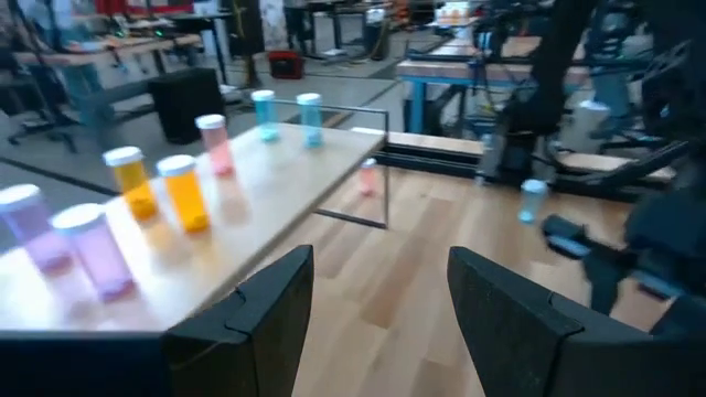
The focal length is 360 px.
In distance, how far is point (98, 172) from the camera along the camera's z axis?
107.99 inches

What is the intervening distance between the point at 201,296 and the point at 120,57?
11.505 feet

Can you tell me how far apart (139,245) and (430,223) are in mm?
390

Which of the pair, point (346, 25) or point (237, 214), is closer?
point (237, 214)

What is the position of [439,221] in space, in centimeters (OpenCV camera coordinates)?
(13.0, 3.0, 55.0)

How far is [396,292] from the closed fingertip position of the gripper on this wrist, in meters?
0.34

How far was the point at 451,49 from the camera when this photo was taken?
1835 mm

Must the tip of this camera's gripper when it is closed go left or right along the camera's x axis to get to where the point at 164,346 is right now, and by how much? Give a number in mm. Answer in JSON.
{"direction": "left", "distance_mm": 28}

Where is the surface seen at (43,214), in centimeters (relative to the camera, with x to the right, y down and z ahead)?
(-22.6, 0.9, 25.6)

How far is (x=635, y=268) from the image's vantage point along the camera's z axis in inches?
9.80

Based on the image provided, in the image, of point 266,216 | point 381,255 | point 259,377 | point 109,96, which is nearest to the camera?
point 259,377

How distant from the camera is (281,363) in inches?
2.86

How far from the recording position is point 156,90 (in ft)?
9.65

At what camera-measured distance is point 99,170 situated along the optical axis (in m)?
2.78

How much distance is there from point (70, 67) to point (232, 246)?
11.528 ft

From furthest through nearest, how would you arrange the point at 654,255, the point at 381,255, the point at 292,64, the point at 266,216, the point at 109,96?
the point at 292,64
the point at 109,96
the point at 381,255
the point at 266,216
the point at 654,255

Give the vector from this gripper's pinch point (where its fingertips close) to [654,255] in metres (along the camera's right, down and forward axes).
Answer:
(0.194, 0.018, 0.131)

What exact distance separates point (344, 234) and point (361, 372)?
22.5cm

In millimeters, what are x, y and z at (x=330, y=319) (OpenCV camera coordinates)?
(-28, 133, 402)

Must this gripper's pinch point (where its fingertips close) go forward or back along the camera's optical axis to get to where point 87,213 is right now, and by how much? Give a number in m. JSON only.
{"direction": "forward", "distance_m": 0.110}

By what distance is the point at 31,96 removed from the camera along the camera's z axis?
10.777ft

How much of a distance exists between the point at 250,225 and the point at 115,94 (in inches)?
135.70

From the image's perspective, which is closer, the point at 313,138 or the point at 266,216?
the point at 266,216

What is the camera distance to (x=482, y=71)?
147.7 centimetres

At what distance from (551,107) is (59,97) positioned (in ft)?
13.12

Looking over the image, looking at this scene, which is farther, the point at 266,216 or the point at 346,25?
the point at 346,25

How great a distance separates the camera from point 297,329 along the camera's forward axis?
3.29 inches
